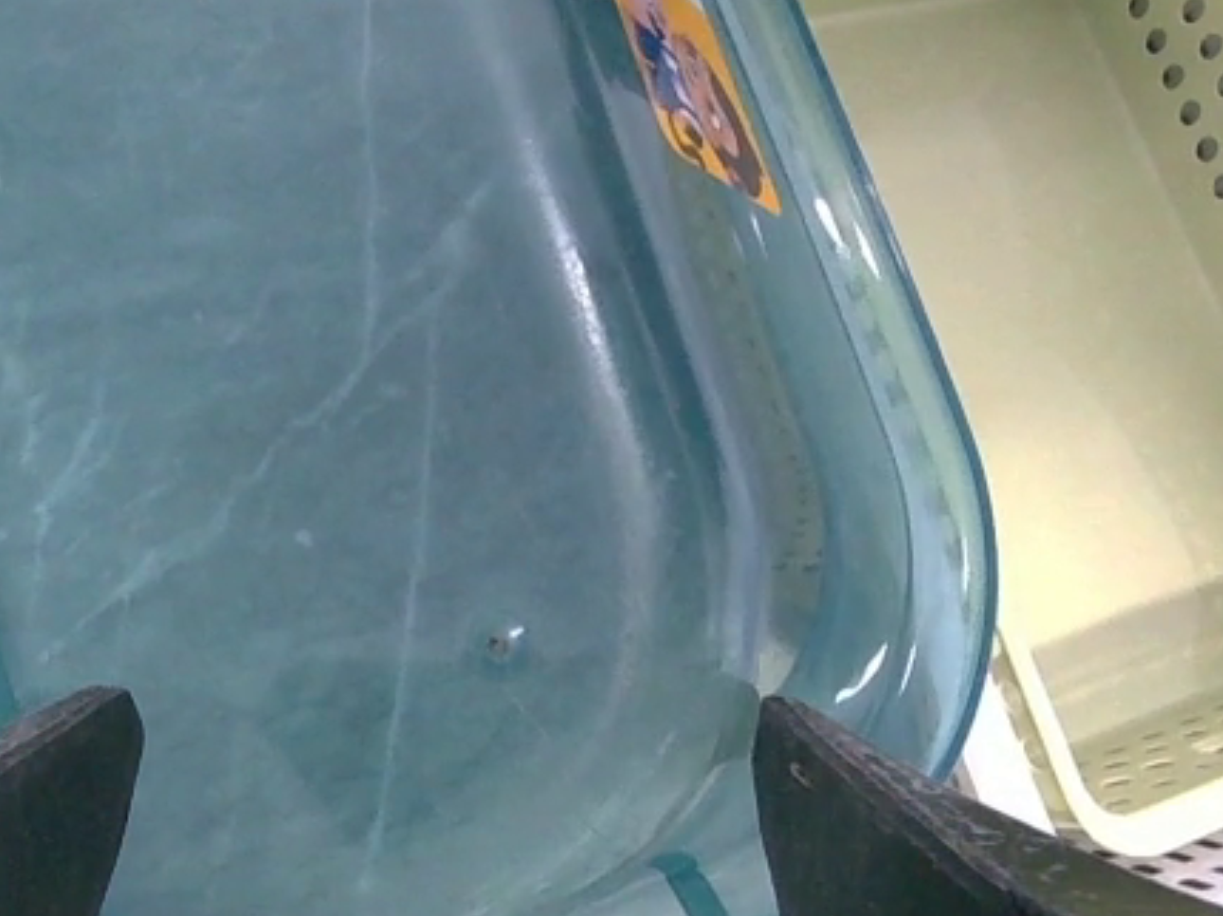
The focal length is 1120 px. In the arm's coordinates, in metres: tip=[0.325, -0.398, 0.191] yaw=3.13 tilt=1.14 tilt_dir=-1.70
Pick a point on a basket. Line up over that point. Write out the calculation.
Basket: at (1133, 163)
Where the gripper would land: (347, 809)
Gap right in the picture ≈ 0.279 m
Gap up in the picture ≈ 0.237 m
Picture right, in the arm's axes = (cos(yaw), sin(yaw)) = (cos(3.13), sin(3.13)) = (-1.000, 0.012)
Picture up, in the arm's axes = (-sin(yaw), cos(yaw)) = (-0.012, -1.000)
Move = gap right · picture right + gap up · picture up = 0.279 · (-1.000, 0.012) + 0.237 · (-0.012, -1.000) = (-0.282, -0.234) m
Target = tip + move = (0.325, -0.398) + (-0.282, -0.234) = (0.043, -0.632) m
Length of the move = √((-0.282)² + (-0.234)²) = 0.366 m
Lined up to begin with (within 0.02 m)? 0.366 ≥ 0.02, so no
